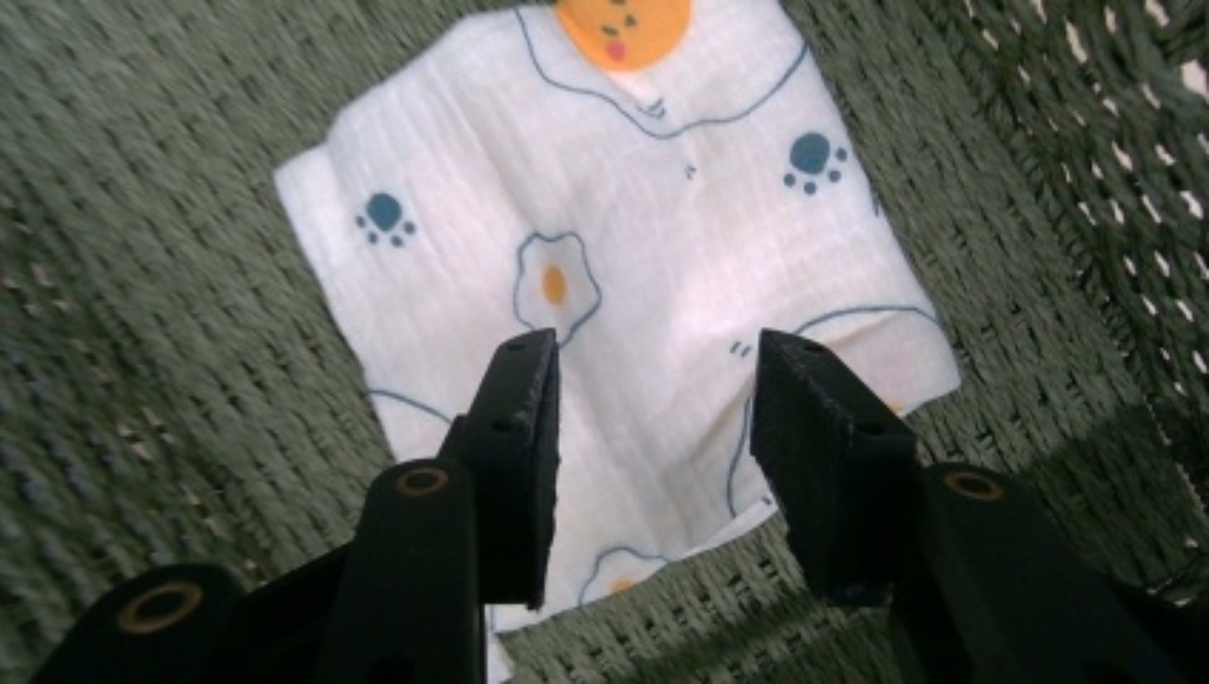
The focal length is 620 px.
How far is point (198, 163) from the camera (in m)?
0.183
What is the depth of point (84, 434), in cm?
16.3
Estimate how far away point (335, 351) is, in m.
0.188
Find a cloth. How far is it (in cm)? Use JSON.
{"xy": [594, 186], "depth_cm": 15.4}
